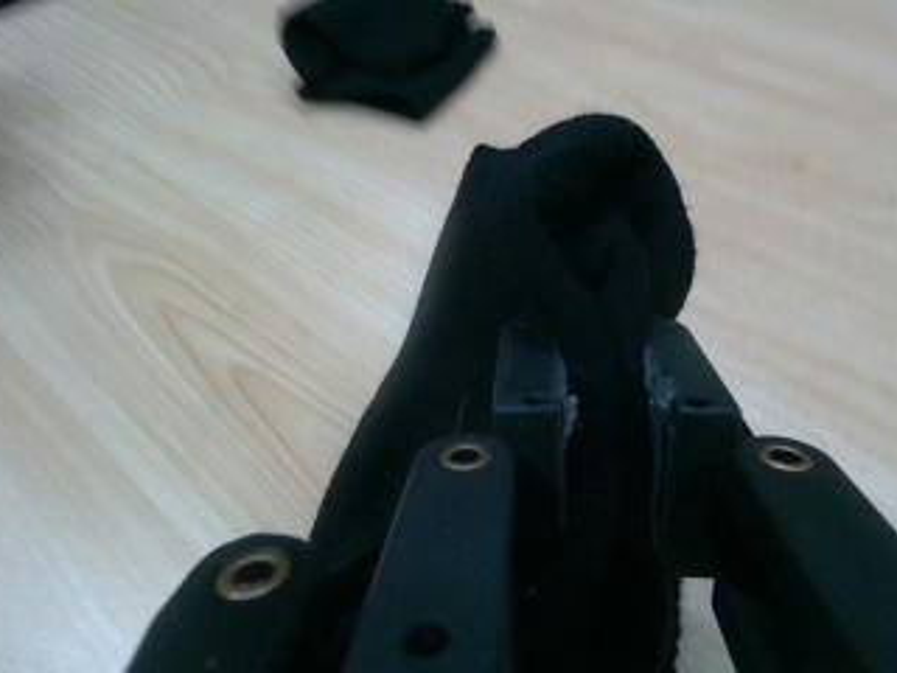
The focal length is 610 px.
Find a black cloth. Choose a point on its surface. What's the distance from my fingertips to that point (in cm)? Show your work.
Where the fingertips would meet: pixel (577, 371), depth ≈ 11.2 cm
Black cloth: pixel (382, 54), depth ≈ 30.9 cm
Forward = object depth − fingertip depth = 30.9 − 11.2 = 19.7 cm
Right of the fingertips ≈ -8.3 cm
Down from the fingertips ≈ -15.0 cm
Straight-line distance = √(forward² + right² + down²) = √(19.7² + (-8.3)² + (-15.0)²) = 26.1 cm
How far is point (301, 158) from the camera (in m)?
0.287
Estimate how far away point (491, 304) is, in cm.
9.5
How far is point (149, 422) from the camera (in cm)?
20.5
